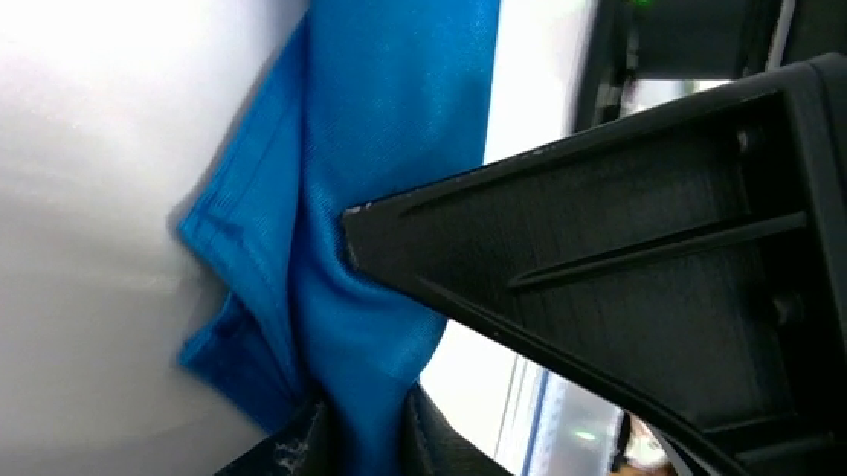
how far from the napkin seen at column 389, row 177 are the gripper tips right now
2.1 inches
